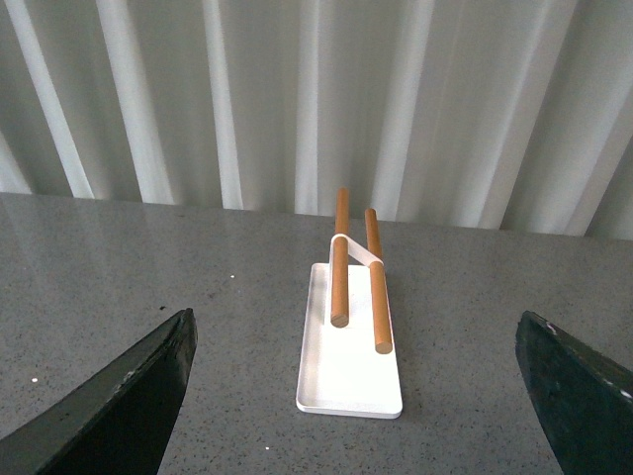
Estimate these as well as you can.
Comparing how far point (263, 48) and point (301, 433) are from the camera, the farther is point (263, 48).
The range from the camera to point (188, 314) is 96 millimetres.
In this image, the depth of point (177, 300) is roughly 524 millimetres.
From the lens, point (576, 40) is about 572 millimetres away.
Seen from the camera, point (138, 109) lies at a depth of 648 millimetres.
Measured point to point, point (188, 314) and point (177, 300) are 459 millimetres apart.
